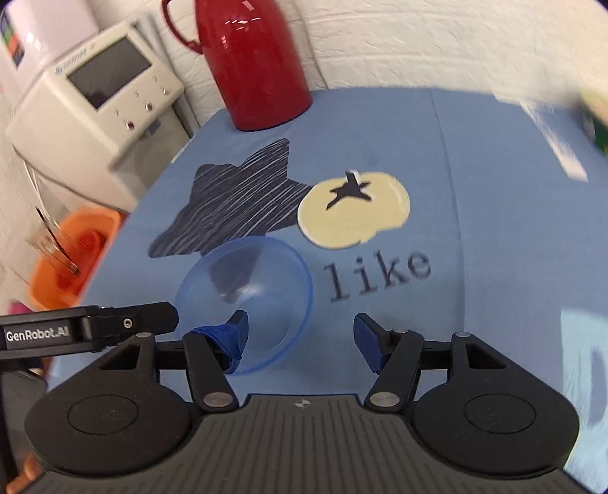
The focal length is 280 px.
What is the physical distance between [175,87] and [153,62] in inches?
3.02

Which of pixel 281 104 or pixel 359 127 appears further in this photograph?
pixel 281 104

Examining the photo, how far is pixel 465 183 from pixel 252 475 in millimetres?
287

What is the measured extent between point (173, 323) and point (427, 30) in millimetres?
481

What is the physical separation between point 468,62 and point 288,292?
1.429 feet

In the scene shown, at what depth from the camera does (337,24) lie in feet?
1.110

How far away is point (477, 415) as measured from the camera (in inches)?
1.77

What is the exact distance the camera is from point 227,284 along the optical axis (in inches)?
8.77

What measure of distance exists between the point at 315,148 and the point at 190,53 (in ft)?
1.183

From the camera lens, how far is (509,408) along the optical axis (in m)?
0.044

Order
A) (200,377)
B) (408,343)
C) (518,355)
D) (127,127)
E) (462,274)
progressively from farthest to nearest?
(127,127) > (462,274) > (518,355) > (408,343) > (200,377)

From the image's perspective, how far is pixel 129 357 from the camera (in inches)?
2.86

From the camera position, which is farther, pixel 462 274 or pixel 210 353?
pixel 462 274

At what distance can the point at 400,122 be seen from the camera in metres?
0.332

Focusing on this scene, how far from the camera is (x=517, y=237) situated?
7.73 inches

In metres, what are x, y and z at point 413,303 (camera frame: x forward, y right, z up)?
(0.192, 0.079, -0.040)

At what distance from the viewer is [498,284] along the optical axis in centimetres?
18.0

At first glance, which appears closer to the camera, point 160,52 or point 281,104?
point 281,104

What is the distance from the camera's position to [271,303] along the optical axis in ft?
0.725

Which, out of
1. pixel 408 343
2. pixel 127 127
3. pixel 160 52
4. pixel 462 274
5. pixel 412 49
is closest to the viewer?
pixel 408 343

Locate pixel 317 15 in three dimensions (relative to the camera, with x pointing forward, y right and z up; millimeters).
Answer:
(331, 21, 363)

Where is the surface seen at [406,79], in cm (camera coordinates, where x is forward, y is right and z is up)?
(38.6, 16.8, 27.7)

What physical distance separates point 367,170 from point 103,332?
0.273 metres
